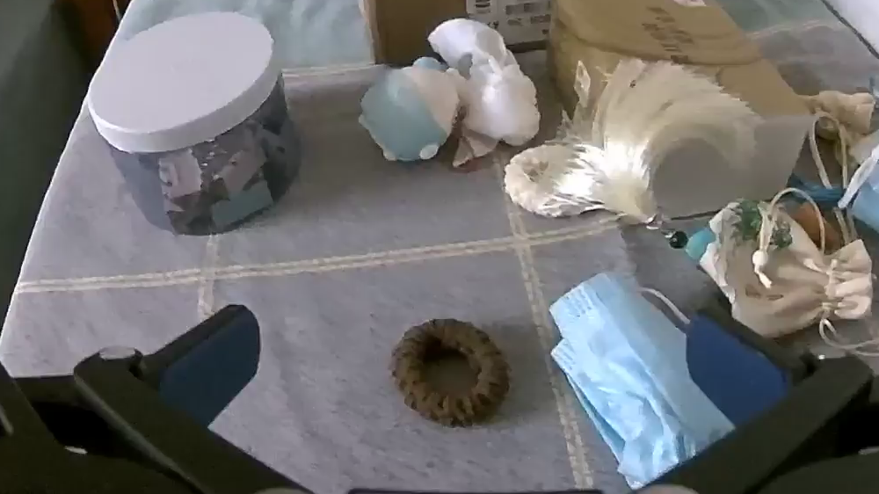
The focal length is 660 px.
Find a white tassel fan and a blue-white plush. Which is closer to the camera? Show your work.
White tassel fan: pixel (623, 134), depth ≈ 27.0 cm
Blue-white plush: pixel (408, 117), depth ≈ 31.8 cm
Depths: 27.0 < 31.8
Answer: white tassel fan
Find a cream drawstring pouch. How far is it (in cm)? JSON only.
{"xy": [790, 271], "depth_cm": 25.6}
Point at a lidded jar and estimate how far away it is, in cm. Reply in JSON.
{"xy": [197, 126], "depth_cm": 26.7}
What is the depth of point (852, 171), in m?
0.33
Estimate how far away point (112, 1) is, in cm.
67.2
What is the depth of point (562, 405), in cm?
24.2
